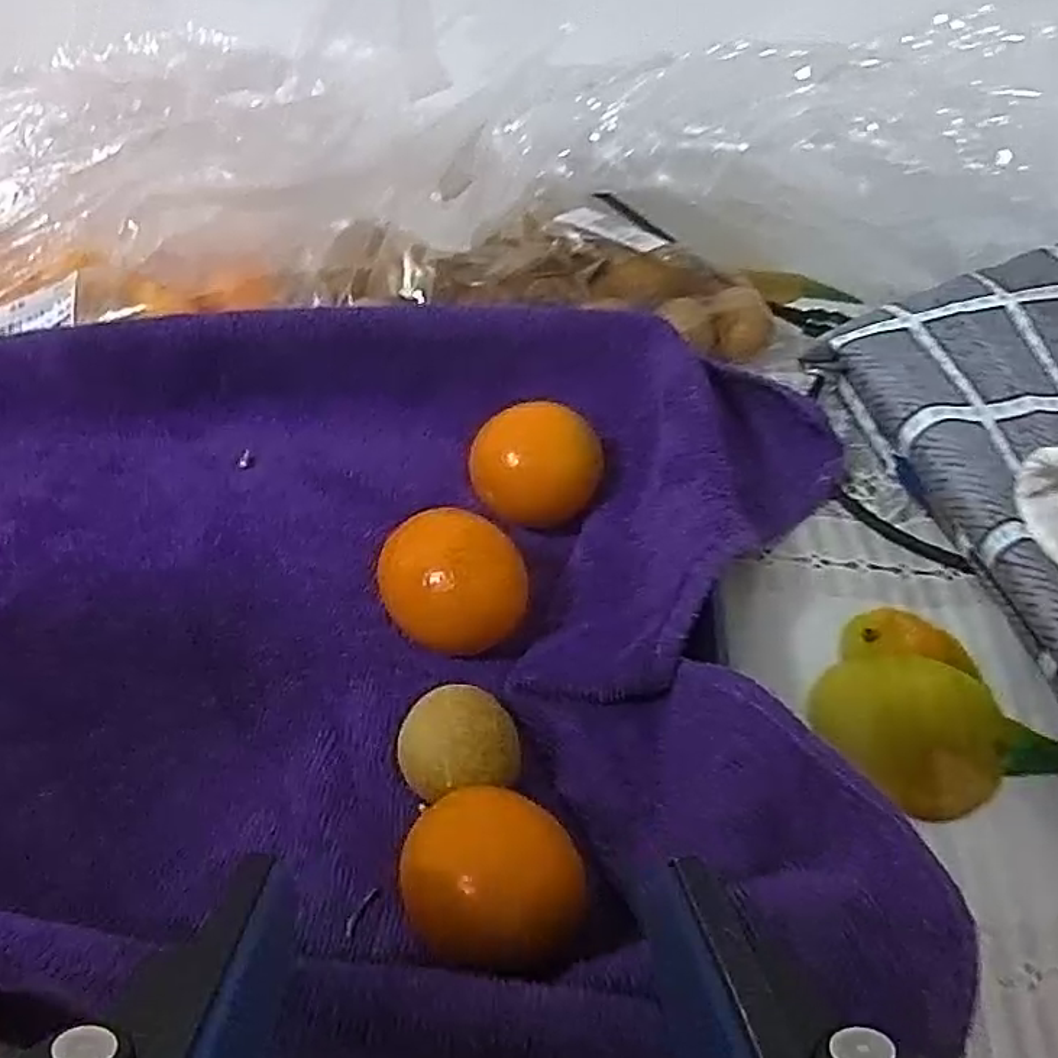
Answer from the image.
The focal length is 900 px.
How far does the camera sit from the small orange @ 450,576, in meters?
About 0.192 m from the camera.
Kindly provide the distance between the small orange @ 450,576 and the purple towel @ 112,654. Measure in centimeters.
About 8.9 cm apart.
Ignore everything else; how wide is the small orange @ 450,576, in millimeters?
Probably around 31 mm.
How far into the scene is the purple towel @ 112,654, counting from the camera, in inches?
Its depth is about 8.3 in.
